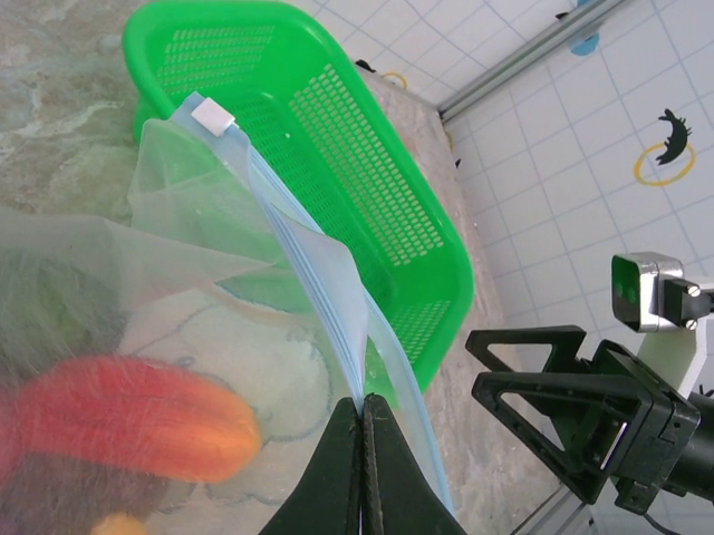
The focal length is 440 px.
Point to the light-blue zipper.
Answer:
[304, 249]

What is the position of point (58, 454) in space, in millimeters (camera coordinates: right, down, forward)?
(-155, 96, 225)

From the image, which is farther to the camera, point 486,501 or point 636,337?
point 636,337

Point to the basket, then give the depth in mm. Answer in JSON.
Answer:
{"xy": [336, 134], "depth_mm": 509}

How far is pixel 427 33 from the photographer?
721 mm

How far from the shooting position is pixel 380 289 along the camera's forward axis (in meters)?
0.536

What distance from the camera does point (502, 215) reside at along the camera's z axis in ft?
2.789

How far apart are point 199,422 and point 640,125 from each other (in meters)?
0.777

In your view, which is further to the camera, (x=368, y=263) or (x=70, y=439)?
(x=368, y=263)

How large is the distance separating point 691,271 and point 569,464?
58.4cm

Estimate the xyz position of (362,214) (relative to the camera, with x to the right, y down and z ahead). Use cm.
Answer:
(0.8, -6.8, 54.0)

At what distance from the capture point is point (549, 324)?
781 mm

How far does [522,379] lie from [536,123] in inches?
28.04

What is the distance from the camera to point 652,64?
0.689 metres

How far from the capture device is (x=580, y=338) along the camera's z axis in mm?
295

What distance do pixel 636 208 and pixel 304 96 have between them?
0.555m

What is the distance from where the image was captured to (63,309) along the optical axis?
259 millimetres

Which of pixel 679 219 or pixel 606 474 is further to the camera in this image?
pixel 679 219

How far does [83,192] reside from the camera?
33.3cm
